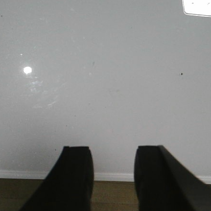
The surface at (118, 179) has a depth from the camera of 32.2 cm.
The surface at (18, 132) appears at a camera distance of 33.7 cm.
The segment joining the surface at (118, 179) and the surface at (97, 4) has a length of 32.1 cm.
Of the surface at (144, 110) and the surface at (149, 155), the camera is closer to the surface at (149, 155).
Measured from the camera, the farther of the surface at (28, 125) and the surface at (97, 4) is the surface at (97, 4).
